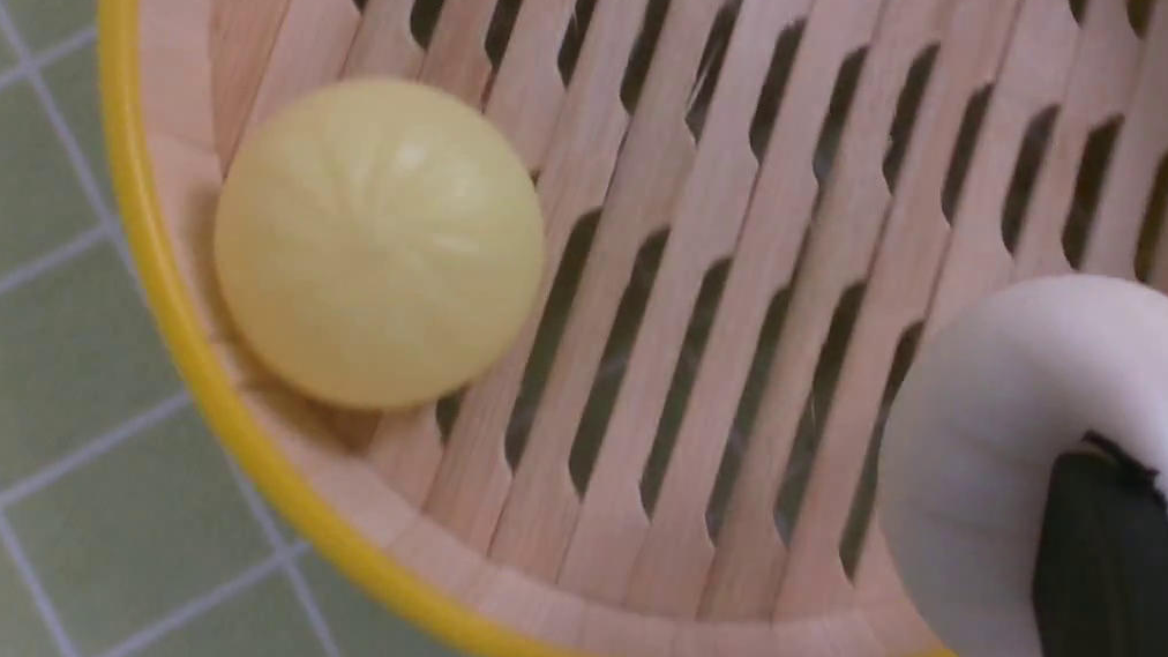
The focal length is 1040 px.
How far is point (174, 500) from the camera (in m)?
0.228
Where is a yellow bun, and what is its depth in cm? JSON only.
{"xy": [377, 213], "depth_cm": 17.7}
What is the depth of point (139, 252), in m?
0.171
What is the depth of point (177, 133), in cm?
18.3
